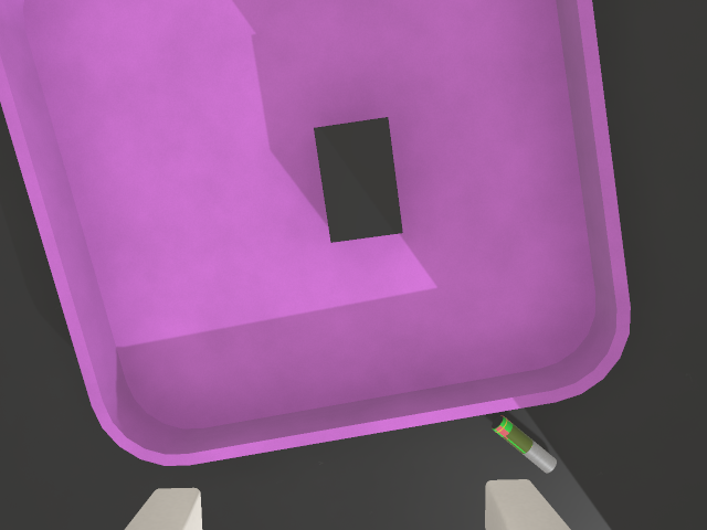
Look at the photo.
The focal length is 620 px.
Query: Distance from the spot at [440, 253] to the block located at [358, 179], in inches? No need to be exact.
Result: 3
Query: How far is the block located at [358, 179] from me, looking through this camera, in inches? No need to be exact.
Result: 13
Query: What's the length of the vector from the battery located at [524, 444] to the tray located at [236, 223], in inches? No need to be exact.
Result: 8
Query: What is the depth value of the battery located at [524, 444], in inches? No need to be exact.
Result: 15
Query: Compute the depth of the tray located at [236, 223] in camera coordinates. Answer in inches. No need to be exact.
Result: 14
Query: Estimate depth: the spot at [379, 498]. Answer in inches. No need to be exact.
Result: 15
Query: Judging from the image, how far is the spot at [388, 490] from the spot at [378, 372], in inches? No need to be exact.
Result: 3
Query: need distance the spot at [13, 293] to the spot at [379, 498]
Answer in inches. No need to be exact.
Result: 10
